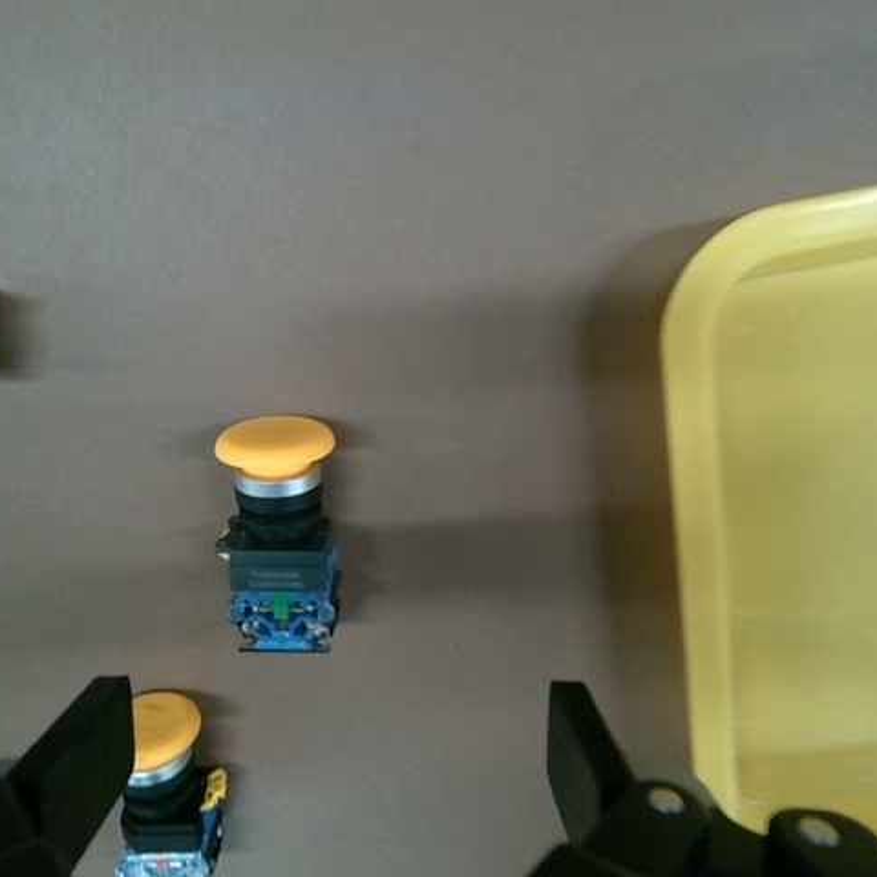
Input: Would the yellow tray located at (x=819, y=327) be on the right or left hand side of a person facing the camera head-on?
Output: left
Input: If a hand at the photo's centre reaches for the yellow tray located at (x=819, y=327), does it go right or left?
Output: right
